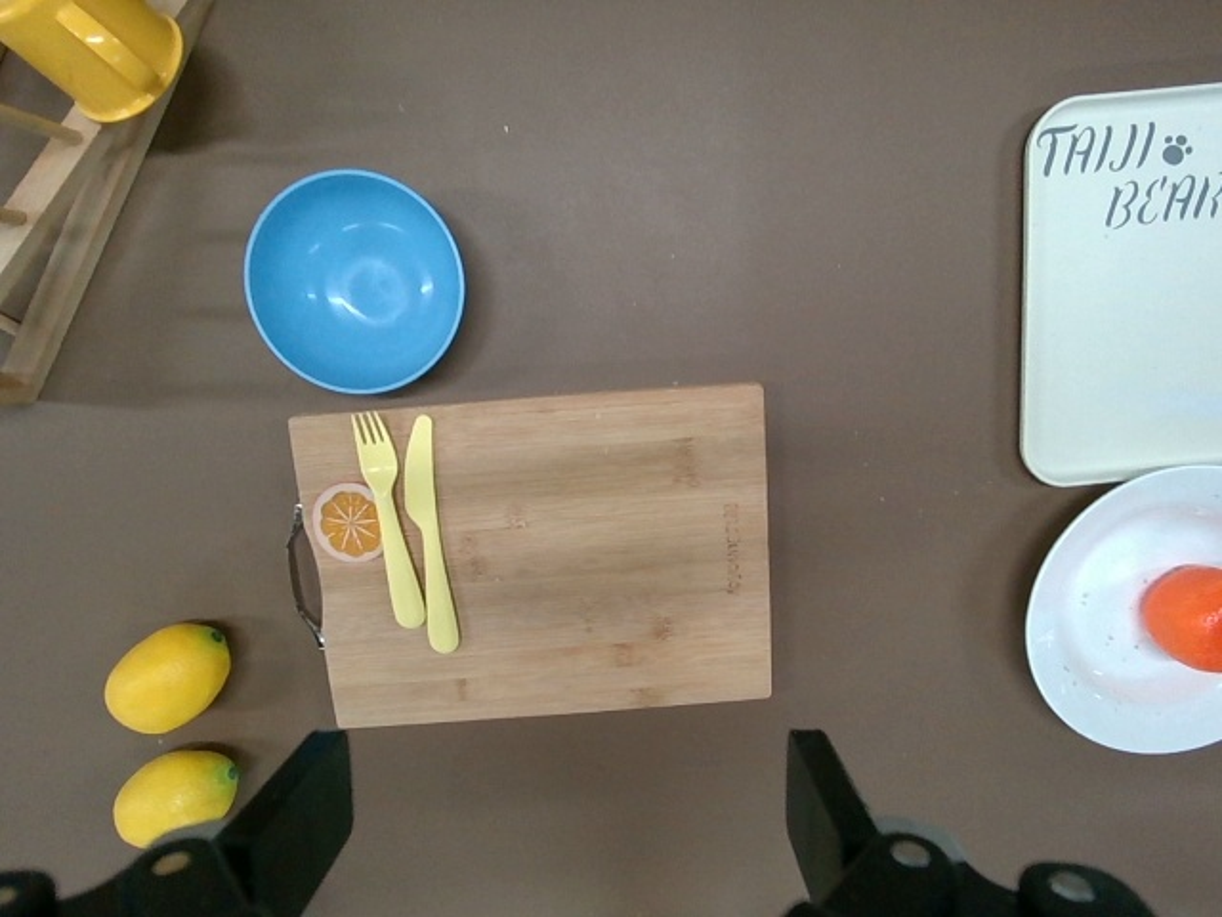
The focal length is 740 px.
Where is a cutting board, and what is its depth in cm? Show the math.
Pixel: (537, 554)
Endpoints: (319, 571), (766, 540)
Span in pixels = √((766 - 319)² + (571 - 540)²) = 448 px
Physical span ≈ 32.1 cm
Distance = focal length · physical span / span in pixels = 740 · 32.1 / 448 = 53.0 cm
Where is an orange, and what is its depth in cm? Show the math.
Pixel: (1188, 616)
Endpoints: (1179, 568), (1179, 661)
Span in pixels = 661 - 568 = 93 px
Physical span ≈ 6.8 cm
Distance = focal length · physical span / span in pixels = 740 · 6.8 / 93 = 54.1 cm
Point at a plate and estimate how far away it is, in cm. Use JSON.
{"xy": [1108, 652], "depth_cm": 56.9}
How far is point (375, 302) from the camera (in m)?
0.497
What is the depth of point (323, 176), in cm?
44.1
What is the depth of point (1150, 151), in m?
0.499
